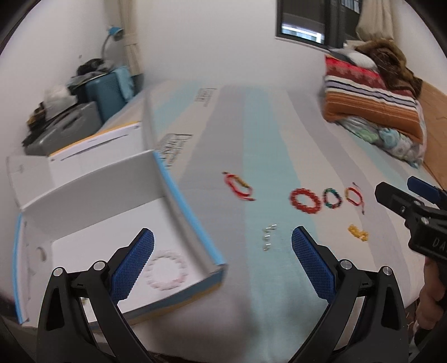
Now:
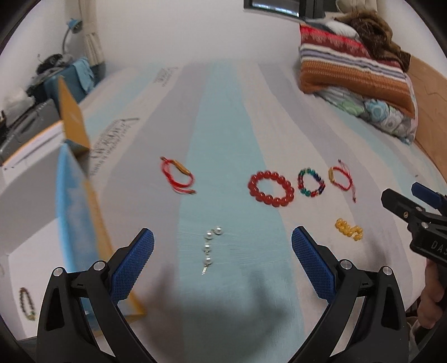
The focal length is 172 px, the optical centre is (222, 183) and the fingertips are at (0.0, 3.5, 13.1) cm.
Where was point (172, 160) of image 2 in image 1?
[233, 175]
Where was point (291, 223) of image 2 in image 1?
[319, 226]
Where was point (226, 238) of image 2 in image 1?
[278, 232]
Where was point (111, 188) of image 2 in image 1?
[183, 192]
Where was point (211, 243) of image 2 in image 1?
[269, 234]
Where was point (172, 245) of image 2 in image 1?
[242, 235]
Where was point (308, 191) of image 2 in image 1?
[330, 204]
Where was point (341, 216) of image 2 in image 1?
[353, 222]
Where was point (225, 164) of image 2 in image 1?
[272, 181]
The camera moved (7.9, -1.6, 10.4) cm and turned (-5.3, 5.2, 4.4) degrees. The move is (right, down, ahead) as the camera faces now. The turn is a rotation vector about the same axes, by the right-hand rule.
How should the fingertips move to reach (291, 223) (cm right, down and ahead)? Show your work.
In image 1: (319, 226)
Lens distortion: too large to triangulate
Depth by eye ≈ 23.7 cm
Right of the camera ≈ 10.3 cm
Down from the camera ≈ 6.0 cm
From the fingertips = (right, down, depth) − fingertips = (10.3, 6.0, 23.7) − (0.0, 3.5, 13.1) = (10.3, 2.5, 10.6) cm
If I closed now, would that point be between the fingertips? no
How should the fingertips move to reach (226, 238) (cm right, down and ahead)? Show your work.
In image 1: (278, 232)
Lens distortion: too large to triangulate
Depth by eye ≈ 22.0 cm
Right of the camera ≈ 0.5 cm
Down from the camera ≈ 7.3 cm
From the fingertips = (right, down, depth) − fingertips = (0.5, 7.3, 22.0) − (0.0, 3.5, 13.1) = (0.5, 3.8, 8.9) cm
If I closed now, would that point be between the fingertips? no
